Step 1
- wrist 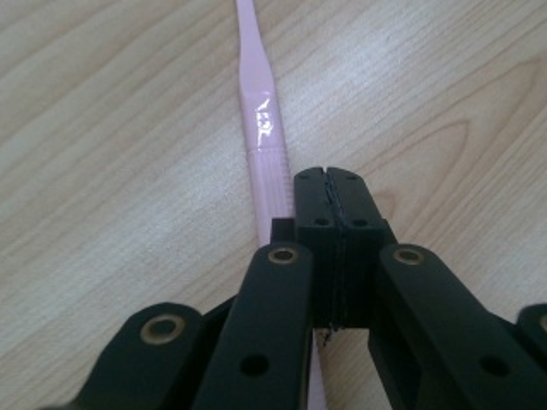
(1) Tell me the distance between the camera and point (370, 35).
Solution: 13.4 centimetres.
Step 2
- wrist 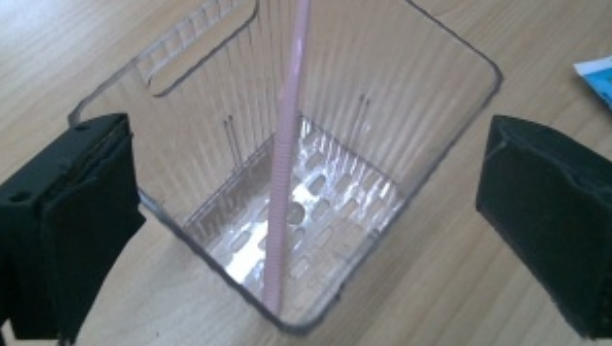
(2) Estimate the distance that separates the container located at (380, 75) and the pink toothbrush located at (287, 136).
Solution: 5.1 centimetres.
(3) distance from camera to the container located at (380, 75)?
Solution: 19.0 centimetres.
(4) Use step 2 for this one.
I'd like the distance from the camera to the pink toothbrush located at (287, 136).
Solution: 17.2 centimetres.
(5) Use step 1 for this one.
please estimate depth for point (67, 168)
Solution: 12.6 centimetres.
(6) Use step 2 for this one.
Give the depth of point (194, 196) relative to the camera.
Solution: 21.9 centimetres.
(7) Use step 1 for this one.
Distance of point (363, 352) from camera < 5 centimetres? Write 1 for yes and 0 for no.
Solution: 0
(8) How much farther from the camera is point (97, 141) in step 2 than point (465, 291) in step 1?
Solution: 2.2 centimetres.
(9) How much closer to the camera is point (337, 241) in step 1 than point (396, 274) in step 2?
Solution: 14.5 centimetres.
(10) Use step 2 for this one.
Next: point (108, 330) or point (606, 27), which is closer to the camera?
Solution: Point (108, 330).
